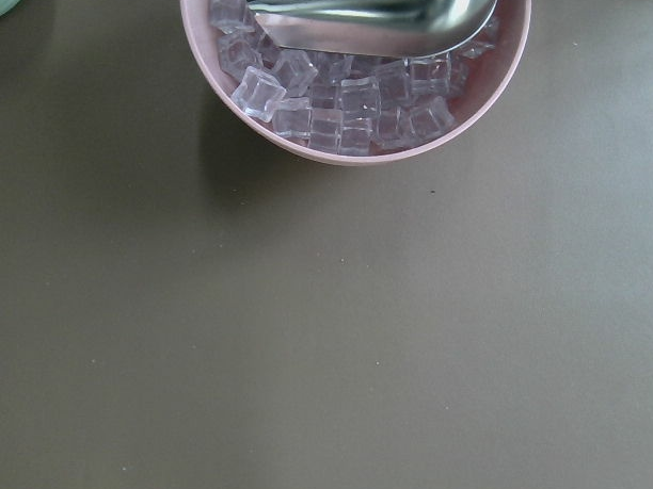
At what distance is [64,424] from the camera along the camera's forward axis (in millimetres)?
339

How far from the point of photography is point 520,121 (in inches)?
14.74

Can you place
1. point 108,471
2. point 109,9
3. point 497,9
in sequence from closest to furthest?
point 497,9
point 108,471
point 109,9

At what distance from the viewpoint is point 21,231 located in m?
0.349

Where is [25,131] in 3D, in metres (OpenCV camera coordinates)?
(-0.217, -0.082, 0.355)

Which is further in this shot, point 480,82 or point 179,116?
point 179,116

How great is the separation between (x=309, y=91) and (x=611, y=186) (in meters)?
0.240

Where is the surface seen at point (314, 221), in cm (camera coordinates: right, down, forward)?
(-0.9, -1.7, 36.0)

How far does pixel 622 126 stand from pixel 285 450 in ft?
1.145

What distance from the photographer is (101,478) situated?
0.337 meters

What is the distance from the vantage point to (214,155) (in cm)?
36.0

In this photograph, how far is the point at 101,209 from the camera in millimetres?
353

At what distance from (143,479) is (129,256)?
0.155 m

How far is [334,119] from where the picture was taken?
31.5 centimetres

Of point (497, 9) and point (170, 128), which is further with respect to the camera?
point (170, 128)

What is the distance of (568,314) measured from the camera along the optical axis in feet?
1.190

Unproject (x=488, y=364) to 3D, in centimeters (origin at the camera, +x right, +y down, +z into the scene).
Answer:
(11.7, 8.7, 35.7)

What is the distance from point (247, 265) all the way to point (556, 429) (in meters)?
0.253

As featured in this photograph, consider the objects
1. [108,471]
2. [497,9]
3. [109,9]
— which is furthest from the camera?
[109,9]

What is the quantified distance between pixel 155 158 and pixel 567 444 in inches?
14.28

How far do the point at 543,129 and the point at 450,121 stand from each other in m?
0.116

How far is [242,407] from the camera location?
1.134ft

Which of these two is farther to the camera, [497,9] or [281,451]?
[281,451]
